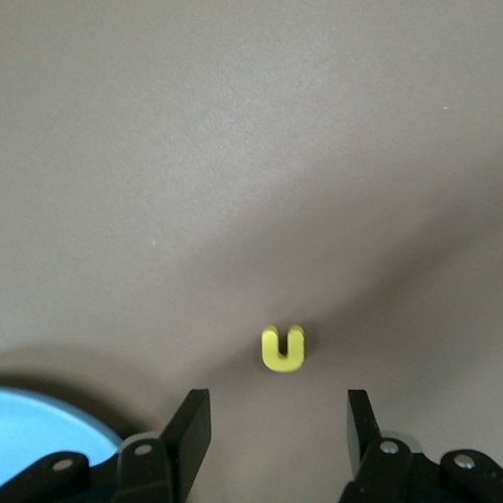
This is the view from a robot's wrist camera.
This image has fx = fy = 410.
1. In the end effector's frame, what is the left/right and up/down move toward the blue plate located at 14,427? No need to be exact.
Shift 0.16 meters to the left and 0.04 meters down.
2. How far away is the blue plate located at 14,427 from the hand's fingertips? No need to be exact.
I estimate 0.17 meters.
